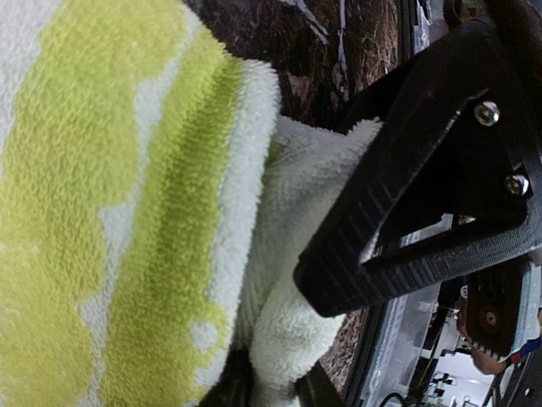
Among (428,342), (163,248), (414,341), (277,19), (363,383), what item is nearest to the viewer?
(163,248)

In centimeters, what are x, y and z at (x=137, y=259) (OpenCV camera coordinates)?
(-2.8, 1.2, 6.0)

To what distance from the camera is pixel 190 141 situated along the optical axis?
6.4cm

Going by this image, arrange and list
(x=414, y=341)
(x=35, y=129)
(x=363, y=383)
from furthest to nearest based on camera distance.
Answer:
(x=414, y=341) > (x=363, y=383) > (x=35, y=129)

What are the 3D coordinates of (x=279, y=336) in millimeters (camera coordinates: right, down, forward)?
(4, 33, 67)

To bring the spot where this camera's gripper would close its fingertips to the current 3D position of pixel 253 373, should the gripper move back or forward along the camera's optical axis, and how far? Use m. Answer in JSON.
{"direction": "back", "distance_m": 0.022}

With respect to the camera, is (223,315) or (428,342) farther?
(428,342)

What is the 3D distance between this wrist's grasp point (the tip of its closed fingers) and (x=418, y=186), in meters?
0.088

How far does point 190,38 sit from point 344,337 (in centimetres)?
18.8

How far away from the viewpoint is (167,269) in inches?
2.40

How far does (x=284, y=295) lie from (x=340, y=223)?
0.023 metres

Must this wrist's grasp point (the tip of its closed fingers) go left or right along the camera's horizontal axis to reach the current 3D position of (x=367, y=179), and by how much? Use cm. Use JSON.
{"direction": "right", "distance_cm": 2.0}

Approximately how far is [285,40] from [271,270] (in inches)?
3.38

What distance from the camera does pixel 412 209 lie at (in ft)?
0.363

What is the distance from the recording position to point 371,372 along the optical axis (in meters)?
0.242

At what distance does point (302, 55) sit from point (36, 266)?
0.116m

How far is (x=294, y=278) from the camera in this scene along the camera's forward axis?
6.6cm

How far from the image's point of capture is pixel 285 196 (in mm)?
76

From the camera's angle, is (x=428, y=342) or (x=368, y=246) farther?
(x=428, y=342)

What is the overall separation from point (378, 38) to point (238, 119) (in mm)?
170

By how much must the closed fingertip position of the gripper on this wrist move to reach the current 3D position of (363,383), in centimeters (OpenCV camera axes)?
(9.6, 12.2, 14.4)

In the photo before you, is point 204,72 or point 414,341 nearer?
point 204,72

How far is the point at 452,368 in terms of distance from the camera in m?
2.486

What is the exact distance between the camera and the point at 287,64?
0.338ft

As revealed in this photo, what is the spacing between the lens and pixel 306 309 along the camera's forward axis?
0.220 feet

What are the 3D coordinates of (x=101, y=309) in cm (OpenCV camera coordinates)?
(-3.6, 2.3, 5.5)

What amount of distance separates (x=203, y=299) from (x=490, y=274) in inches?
4.99
